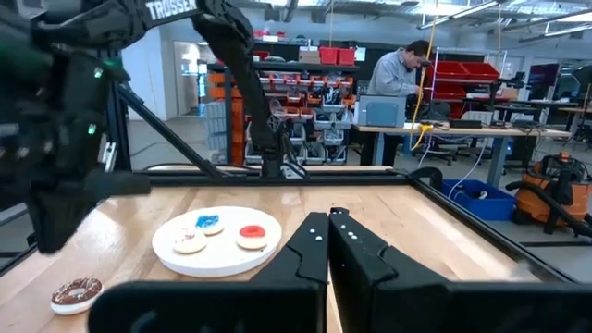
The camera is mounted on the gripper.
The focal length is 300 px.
how far is the white plate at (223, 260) off the gripper centerline, left or right (inches)? Left 4.5 inches.
In this picture, how far from the camera is the tiny red donut (inches)? 18.4 inches.
Could you estimate how far the white plate is from the camera (inches)? 16.5 inches.
In the end effector's frame, what is the left/right and up/down move toward the tiny red donut (inches)? Left 3.2 inches, down 7.9 inches.
How far is the white plate from the tool's pointing line, up or down, in the wrist camera image (inches)? Down 8.4 inches.
